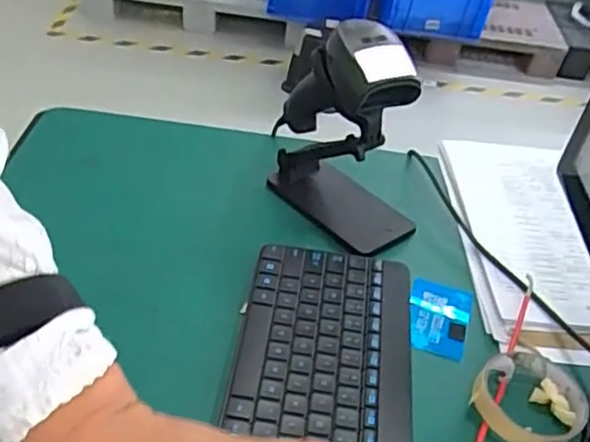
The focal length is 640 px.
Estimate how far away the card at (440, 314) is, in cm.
57.6
